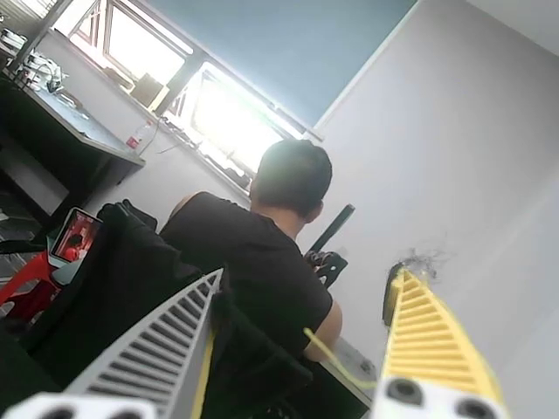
**Given 400cm, is the point at column 199, row 136 nearer the camera than that? Reply YES or NO.**
YES.

**From this vantage point, how far off is the point at column 108, row 283? I need it in cm. Round it.**
65cm.

**100cm — is the point at column 455, row 248 closer than that to the camera? Reply YES or NO.**
NO.

